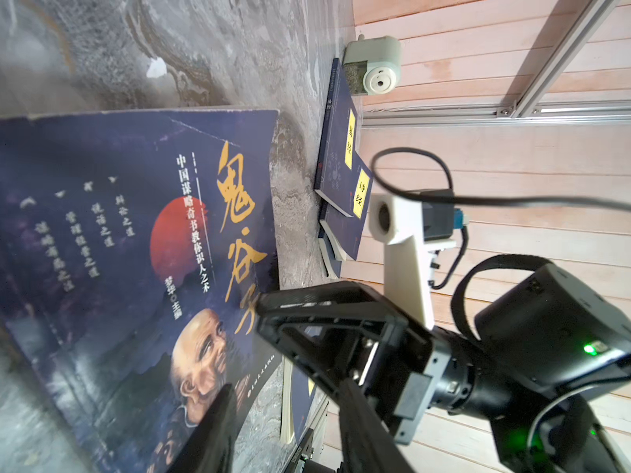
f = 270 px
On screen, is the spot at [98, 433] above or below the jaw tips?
below
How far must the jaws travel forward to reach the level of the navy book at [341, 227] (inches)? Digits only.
13.6
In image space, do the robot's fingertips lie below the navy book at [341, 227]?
yes
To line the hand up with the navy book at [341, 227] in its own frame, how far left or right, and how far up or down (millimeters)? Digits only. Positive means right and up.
+89, -93
